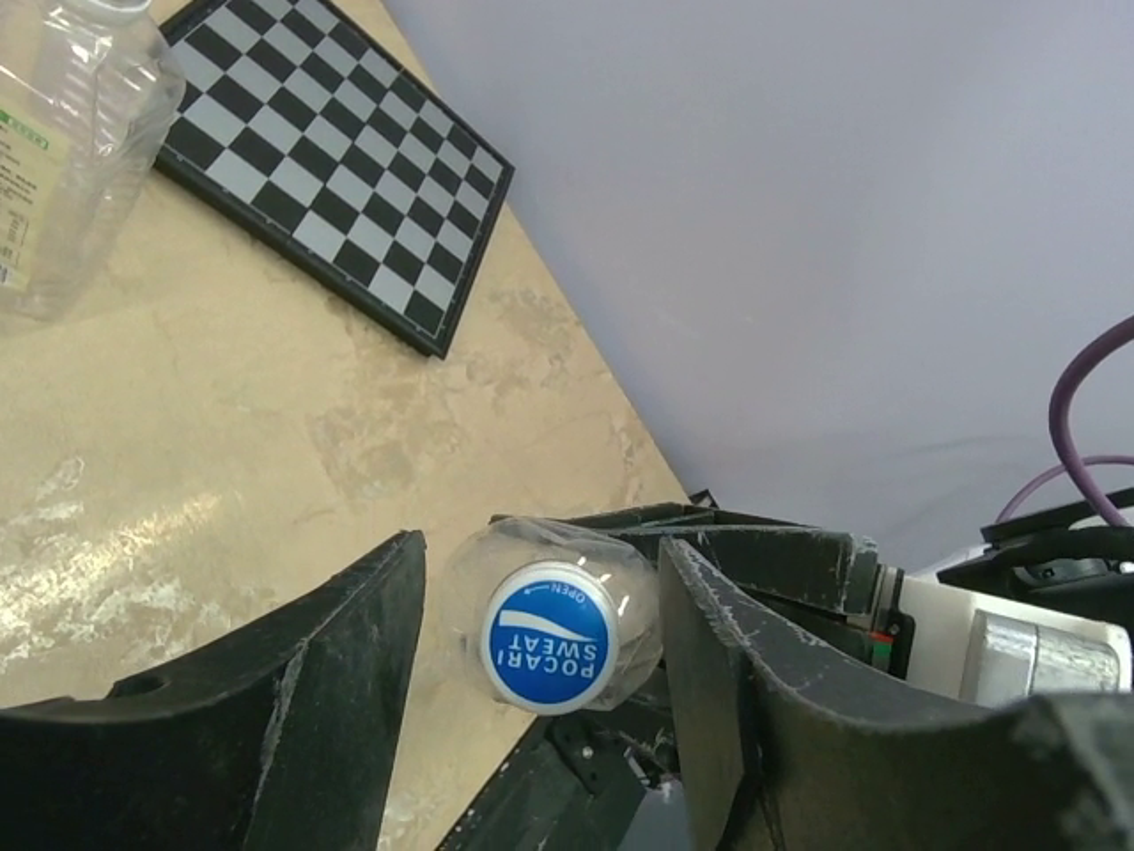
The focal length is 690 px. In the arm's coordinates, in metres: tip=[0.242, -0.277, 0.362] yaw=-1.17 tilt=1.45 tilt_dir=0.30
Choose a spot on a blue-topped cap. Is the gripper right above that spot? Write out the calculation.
Blue-topped cap: at (551, 635)
Where the gripper would land: (123, 741)
Error right in the picture ≈ 0.004 m
Error up in the picture ≈ -0.018 m (measured in the arm's xy plane; from this camera angle, the point appears above the landing spot)
Picture right, in the arm's axes = (cos(yaw), sin(yaw)) = (cos(-1.17), sin(-1.17)) = (0.390, -0.921)
Picture up, in the arm's axes = (-sin(yaw), cos(yaw)) = (0.921, 0.390)
Move = error right * picture right + error up * picture up = 0.004 * (0.390, -0.921) + (-0.018) * (0.921, 0.390) = (-0.015, -0.011) m
Target = tip + move = (0.242, -0.277) + (-0.015, -0.011) = (0.227, -0.288) m
Distance to move = sqrt((-0.015)^2 + (-0.011)^2) = 0.019 m
Lined up (within 0.02 m)? 0.019 < 0.02, so yes
